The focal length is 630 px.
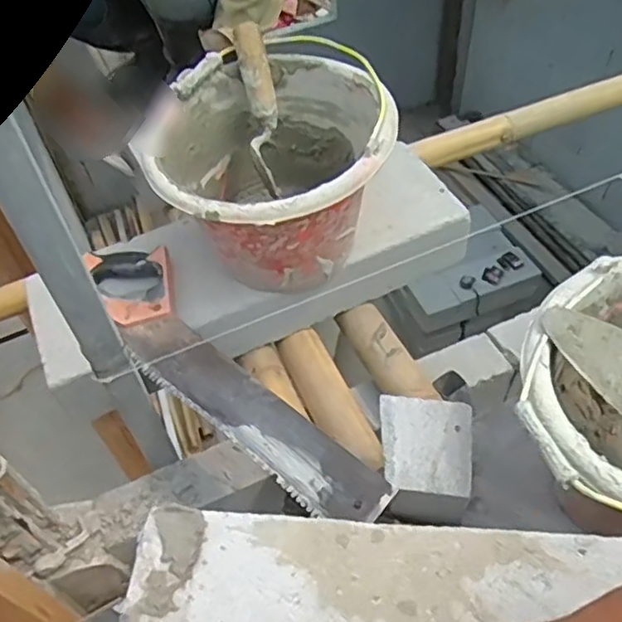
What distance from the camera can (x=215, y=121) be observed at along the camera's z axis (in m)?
0.822

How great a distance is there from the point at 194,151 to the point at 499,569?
610mm

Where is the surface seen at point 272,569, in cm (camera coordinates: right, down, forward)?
(-2.7, 18.3, 44.4)

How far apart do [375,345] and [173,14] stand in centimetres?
61.5

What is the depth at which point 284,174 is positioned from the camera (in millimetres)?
909

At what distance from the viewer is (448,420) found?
2.090 feet

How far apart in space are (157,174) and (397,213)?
359 mm

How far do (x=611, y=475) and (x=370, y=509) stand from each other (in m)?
0.219

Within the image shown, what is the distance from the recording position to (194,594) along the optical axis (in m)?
0.438

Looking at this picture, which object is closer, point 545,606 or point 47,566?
point 545,606

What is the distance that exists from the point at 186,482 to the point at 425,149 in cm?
68.9

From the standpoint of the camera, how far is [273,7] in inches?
40.39

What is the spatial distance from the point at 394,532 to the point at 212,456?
44.6cm

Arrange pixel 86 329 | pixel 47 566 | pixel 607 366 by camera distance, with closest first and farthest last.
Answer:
pixel 607 366, pixel 86 329, pixel 47 566

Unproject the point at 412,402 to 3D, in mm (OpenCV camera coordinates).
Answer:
(106, 96, 654)

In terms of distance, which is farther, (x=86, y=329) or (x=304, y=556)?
(x=86, y=329)

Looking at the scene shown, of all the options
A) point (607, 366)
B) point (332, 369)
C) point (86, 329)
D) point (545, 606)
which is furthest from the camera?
point (332, 369)

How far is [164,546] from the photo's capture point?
45.9cm

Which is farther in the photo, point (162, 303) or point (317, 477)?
point (162, 303)

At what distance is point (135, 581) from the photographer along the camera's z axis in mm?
448

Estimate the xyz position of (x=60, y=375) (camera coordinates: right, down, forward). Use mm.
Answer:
(-306, 78, 764)

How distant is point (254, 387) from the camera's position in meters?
0.698

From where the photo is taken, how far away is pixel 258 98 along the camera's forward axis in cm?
78.9
